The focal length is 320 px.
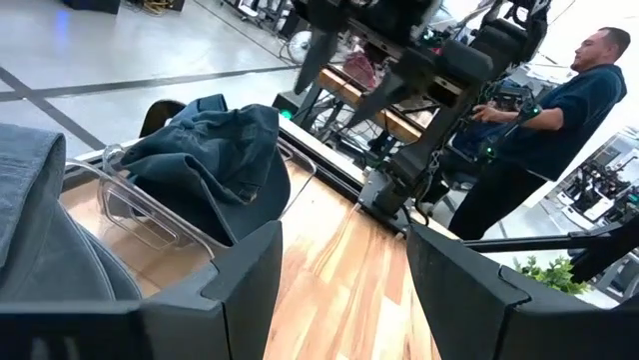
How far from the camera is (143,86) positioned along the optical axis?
7.639ft

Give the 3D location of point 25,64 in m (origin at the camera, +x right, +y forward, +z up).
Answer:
(-1.713, 1.853, 0.682)

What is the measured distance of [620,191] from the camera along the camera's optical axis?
3.515 meters

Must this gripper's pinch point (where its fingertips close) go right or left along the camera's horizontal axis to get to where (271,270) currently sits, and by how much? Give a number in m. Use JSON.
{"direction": "left", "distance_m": 0.024}

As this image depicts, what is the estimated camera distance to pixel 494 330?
6.4cm

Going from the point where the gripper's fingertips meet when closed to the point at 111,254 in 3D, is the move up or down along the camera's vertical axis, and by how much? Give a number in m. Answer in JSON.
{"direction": "down", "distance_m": 0.038}

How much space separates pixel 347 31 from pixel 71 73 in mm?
2398

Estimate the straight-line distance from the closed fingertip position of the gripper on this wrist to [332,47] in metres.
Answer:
0.217

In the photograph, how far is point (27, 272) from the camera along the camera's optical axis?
21.0 centimetres

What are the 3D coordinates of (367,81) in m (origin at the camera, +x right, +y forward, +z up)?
(0.239, 1.669, 0.522)

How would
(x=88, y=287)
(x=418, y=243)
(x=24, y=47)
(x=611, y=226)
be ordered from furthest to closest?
(x=24, y=47) → (x=611, y=226) → (x=88, y=287) → (x=418, y=243)

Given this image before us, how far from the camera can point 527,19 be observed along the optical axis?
456 mm

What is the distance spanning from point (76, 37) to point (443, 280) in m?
3.160

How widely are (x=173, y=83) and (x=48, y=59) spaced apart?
0.777 metres

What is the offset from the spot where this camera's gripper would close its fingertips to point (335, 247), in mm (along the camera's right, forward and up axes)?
(15, 449, -93)

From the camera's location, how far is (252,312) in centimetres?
7.1

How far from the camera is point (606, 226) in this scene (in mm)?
661

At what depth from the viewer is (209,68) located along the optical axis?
3146 mm

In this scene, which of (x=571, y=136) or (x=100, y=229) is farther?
(x=571, y=136)

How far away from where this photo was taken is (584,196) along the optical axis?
12.249 ft

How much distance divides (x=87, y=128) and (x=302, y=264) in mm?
1780

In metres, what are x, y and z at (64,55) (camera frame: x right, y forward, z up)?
(-1.704, 2.118, 0.841)

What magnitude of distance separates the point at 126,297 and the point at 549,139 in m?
1.942

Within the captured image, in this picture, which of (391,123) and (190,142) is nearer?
(190,142)

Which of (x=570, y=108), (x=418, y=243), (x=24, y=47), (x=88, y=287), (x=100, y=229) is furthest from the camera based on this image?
(x=24, y=47)

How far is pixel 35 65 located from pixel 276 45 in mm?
2798

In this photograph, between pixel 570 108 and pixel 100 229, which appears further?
pixel 570 108
